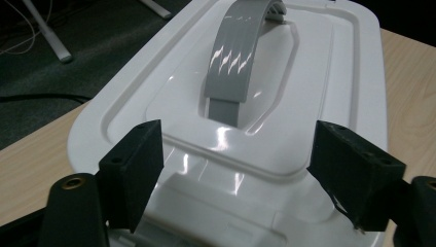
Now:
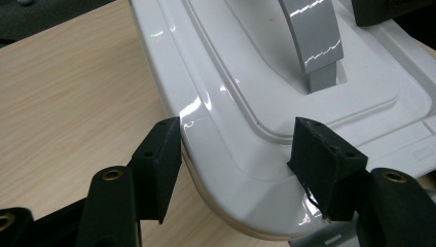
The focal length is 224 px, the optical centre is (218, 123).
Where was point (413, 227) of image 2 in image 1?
on the gripper
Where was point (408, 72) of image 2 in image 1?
out of view
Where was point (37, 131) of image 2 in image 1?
hidden
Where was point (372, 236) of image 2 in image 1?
on the gripper
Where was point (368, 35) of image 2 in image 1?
out of view
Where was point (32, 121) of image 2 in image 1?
hidden
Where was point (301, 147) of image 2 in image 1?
on the gripper
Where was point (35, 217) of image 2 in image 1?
out of view
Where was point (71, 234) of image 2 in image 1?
on the gripper
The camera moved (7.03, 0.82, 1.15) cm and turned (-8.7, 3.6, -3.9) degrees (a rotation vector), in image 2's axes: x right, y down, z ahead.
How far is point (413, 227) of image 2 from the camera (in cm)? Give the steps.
Same point in image 1: it moves with the camera, so can't triangulate
Estimated depth ≈ 4.8 cm
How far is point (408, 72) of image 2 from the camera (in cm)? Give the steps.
Same point in image 1: out of view, so can't triangulate
Estimated depth ≈ 17.5 cm
